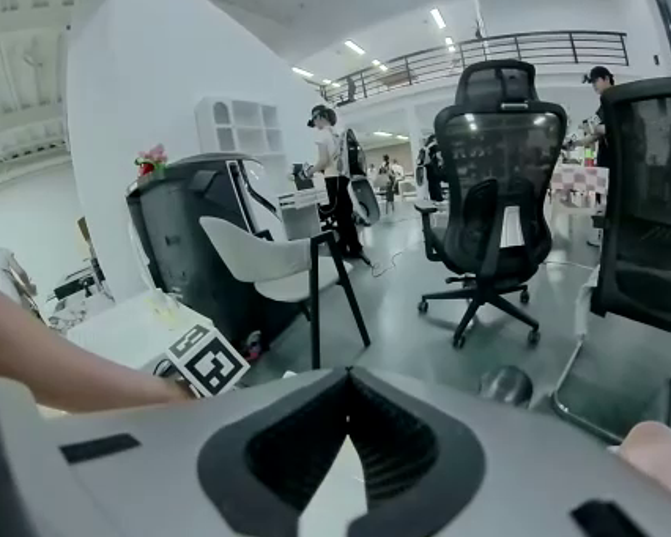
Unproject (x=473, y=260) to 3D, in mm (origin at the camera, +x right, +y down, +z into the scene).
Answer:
(552, -27, 865)

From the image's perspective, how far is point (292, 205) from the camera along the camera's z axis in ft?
7.46

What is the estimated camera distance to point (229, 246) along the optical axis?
2.650ft

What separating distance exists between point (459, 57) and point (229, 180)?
609.1cm

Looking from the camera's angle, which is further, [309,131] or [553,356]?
[309,131]

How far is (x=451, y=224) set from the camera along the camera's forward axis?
2.965ft

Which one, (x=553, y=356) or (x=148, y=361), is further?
(x=553, y=356)

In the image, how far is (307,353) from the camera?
124.5 cm

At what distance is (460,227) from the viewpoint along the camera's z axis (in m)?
0.88

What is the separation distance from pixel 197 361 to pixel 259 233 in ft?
3.61

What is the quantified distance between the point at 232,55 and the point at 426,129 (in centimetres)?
440.0

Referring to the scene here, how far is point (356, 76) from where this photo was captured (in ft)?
16.55

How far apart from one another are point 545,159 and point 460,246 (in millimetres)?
480

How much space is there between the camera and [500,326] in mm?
1072

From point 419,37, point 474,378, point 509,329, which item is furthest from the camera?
point 419,37

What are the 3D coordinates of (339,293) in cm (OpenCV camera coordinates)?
(3.0, 19.5, 182.0)

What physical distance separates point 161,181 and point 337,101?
6.11 meters

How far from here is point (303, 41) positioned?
14.617 feet

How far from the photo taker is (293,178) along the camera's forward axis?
2.94 metres

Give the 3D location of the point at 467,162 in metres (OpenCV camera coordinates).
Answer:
(0.472, -0.379, 0.735)

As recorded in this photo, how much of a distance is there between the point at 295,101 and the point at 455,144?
10.934ft

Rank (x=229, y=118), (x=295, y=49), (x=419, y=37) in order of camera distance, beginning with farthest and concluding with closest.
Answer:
(x=295, y=49), (x=419, y=37), (x=229, y=118)
